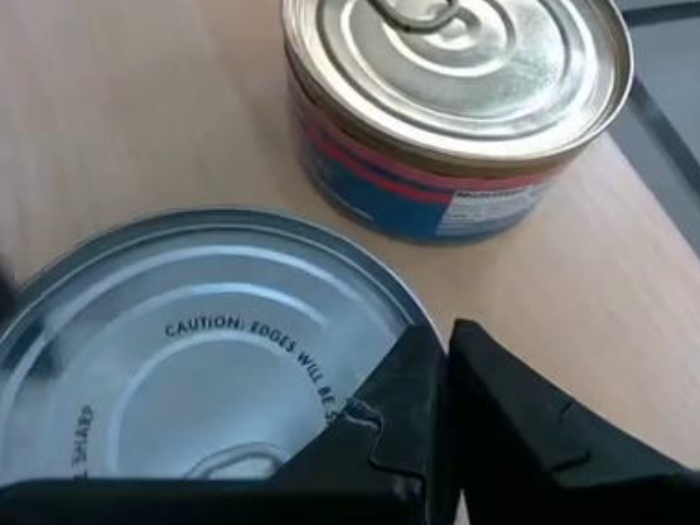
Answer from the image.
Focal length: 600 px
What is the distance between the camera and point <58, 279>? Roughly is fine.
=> Maybe 117 millimetres.
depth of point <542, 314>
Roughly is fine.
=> Roughly 154 millimetres from the viewpoint.
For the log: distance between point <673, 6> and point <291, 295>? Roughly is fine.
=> My estimate is 2143 millimetres.
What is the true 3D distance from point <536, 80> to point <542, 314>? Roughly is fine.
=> roughly 59 millimetres
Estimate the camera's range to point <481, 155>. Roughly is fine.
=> Somewhere near 123 millimetres.
